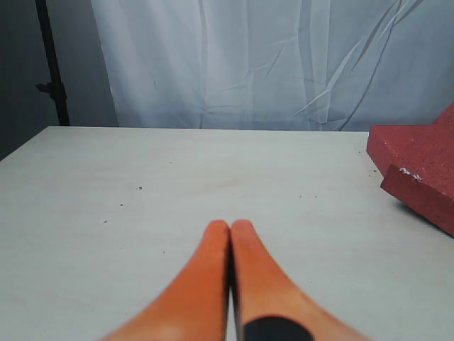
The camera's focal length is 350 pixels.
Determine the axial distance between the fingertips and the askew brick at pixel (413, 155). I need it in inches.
13.8
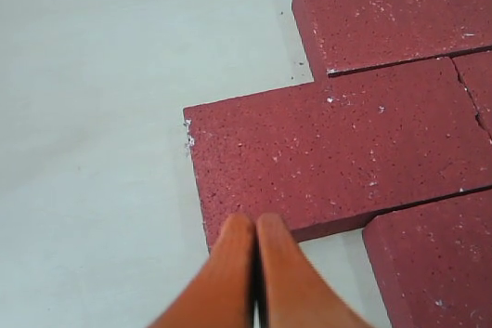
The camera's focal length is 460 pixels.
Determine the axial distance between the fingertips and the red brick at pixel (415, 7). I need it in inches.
13.1
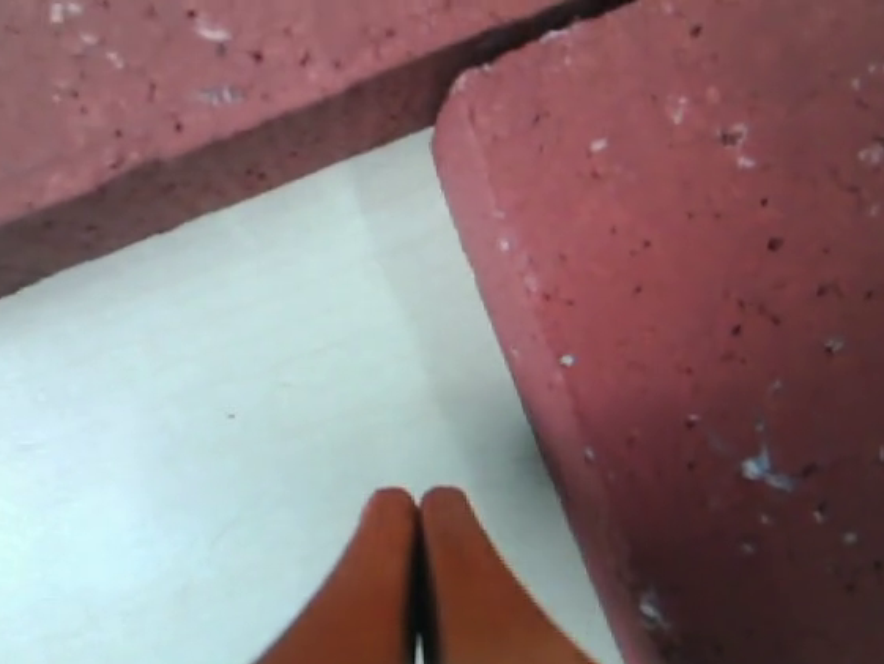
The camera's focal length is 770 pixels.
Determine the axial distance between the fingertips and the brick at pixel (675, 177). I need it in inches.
0.3
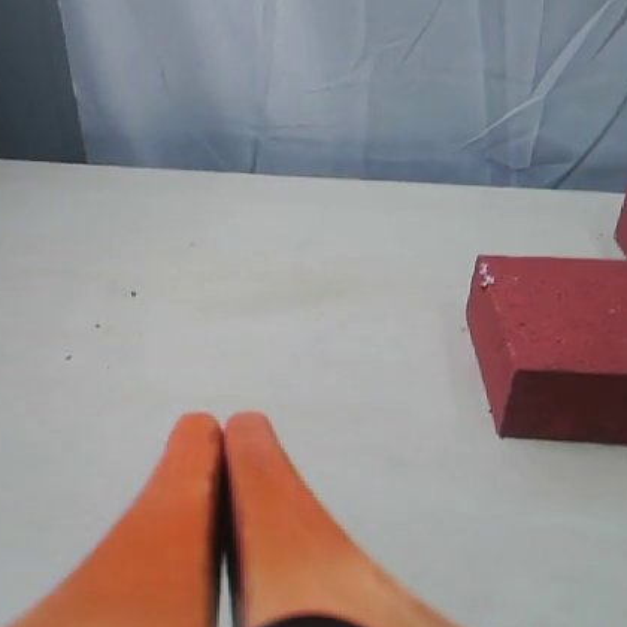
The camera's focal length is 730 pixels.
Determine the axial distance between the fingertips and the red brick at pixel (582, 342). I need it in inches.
10.1
